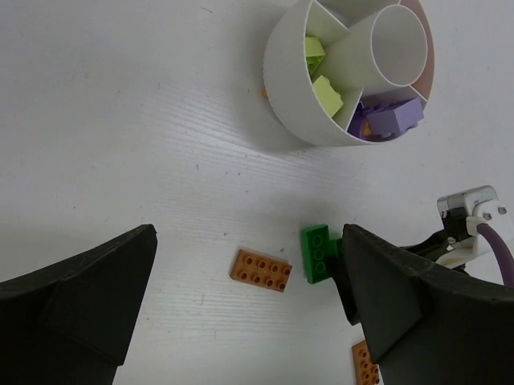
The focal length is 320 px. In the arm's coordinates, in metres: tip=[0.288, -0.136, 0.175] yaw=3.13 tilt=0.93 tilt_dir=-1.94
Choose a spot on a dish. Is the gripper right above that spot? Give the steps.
Dish: pixel (285, 112)
Spot straight below the gripper: (178, 207)
Error right in the picture: about 0.088 m
Error up in the picture: about 0.087 m
Picture right, in the arm's axes = (cos(yaw), sin(yaw)) = (cos(3.13), sin(3.13)) = (-1.000, 0.012)
Picture up, in the arm's axes = (-sin(yaw), cos(yaw)) = (-0.012, -1.000)
Move = error right * picture right + error up * picture up = 0.088 * (-1.000, 0.012) + 0.087 * (-0.012, -1.000) = (-0.089, -0.086) m
Goal = tip + move = (0.288, -0.136) + (-0.089, -0.086) = (0.199, -0.222) m
Length of the move = sqrt((-0.089)^2 + (-0.086)^2) = 0.124 m
Lined up (within 0.02 m)? 0.124 >= 0.02, so no
